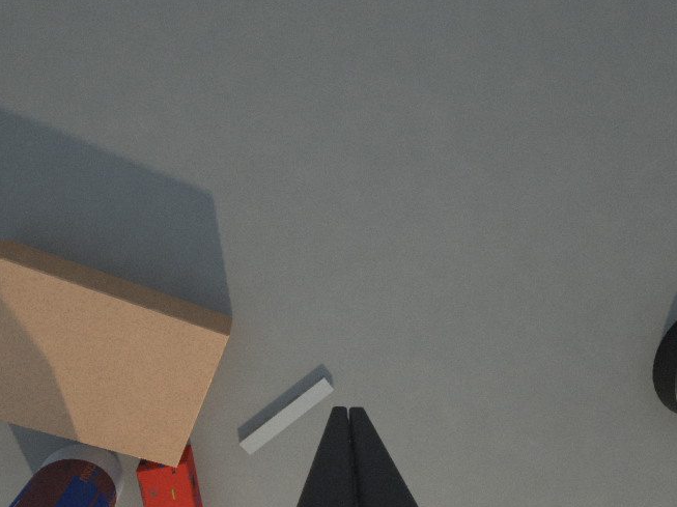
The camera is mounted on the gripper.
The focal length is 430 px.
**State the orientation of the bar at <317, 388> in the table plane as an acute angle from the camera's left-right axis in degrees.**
36

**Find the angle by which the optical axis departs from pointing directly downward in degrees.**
14

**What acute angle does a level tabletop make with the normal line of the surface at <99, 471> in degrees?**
1

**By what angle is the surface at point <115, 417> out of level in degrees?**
0

